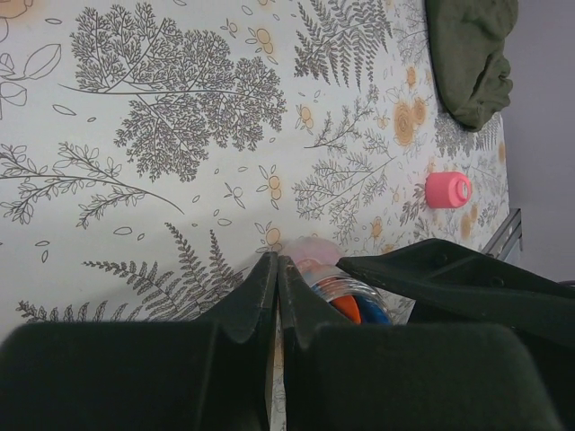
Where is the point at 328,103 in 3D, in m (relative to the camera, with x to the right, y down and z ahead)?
(0.038, -0.091, 0.279)

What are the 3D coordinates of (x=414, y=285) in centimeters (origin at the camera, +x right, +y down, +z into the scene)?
(5.7, 2.8, 14.8)

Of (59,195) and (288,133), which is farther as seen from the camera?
(288,133)

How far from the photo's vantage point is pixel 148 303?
0.181 m

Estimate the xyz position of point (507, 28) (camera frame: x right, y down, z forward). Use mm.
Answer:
(322, -271, 495)

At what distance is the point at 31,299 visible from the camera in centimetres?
14.6

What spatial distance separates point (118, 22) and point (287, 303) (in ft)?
0.523

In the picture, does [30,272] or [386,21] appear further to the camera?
[386,21]

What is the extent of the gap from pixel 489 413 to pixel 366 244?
0.299 meters

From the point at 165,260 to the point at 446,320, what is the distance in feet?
0.512

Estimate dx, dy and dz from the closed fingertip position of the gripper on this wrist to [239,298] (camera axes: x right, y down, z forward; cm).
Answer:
(-1.0, 0.3, -5.5)

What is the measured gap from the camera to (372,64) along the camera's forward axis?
32.1 centimetres

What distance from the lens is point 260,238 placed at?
0.764ft

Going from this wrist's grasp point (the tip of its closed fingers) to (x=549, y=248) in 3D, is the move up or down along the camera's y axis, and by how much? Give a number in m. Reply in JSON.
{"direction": "down", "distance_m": 0.040}

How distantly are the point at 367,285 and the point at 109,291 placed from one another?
0.120 metres

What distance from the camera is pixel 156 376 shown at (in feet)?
0.100

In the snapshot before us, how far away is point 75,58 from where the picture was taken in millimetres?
155

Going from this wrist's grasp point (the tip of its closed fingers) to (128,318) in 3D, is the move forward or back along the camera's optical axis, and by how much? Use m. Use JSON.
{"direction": "forward", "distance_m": 0.024}

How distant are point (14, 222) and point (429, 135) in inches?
15.87

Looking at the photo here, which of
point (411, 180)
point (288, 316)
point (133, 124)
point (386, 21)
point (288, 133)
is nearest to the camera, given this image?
point (288, 316)

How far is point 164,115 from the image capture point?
0.184m

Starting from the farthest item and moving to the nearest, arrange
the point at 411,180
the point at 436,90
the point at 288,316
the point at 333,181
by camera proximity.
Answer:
1. the point at 436,90
2. the point at 411,180
3. the point at 333,181
4. the point at 288,316

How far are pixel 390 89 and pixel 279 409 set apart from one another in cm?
30.0

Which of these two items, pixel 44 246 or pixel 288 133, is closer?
pixel 44 246

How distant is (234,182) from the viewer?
0.217 meters

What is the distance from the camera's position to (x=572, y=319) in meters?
0.138

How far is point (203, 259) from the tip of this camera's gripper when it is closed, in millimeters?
69
